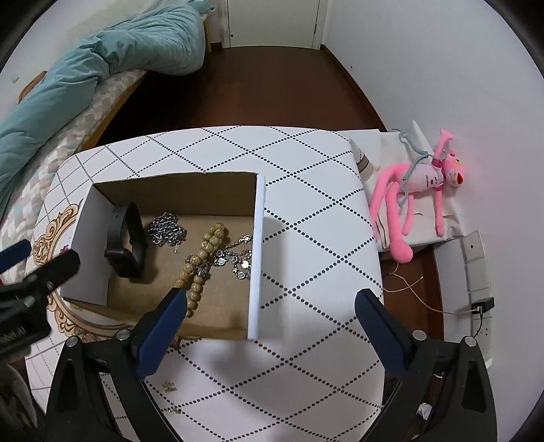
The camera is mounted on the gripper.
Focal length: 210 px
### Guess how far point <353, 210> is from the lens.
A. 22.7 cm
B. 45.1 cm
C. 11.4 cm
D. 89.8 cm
A.

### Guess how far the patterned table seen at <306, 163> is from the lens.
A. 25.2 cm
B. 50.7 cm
A.

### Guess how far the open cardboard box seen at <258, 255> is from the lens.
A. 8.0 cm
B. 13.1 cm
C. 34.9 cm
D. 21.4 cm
B.

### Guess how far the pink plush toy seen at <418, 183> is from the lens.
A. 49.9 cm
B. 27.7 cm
A.

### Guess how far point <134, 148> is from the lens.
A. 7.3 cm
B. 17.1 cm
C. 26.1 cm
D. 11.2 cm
C.

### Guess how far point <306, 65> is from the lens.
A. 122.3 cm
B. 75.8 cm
A.

